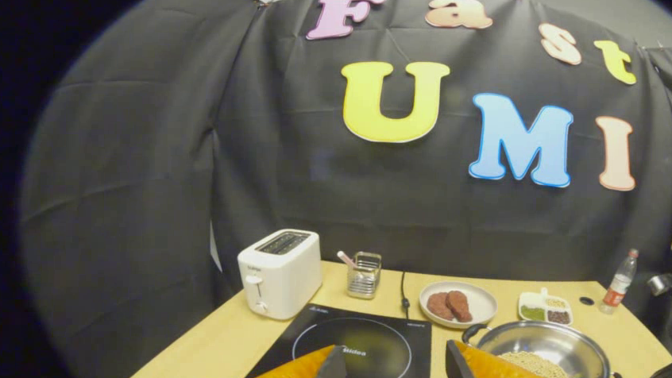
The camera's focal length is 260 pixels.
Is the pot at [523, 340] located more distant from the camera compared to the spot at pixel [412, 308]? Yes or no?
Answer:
No
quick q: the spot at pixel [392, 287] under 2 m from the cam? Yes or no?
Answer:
Yes
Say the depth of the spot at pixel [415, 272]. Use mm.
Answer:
Roughly 797 mm.
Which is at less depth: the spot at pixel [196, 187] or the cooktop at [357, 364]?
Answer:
That would be the cooktop at [357, 364].
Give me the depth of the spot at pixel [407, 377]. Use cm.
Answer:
Depth: 28.9 cm.
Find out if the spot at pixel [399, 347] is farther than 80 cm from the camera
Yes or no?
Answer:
No
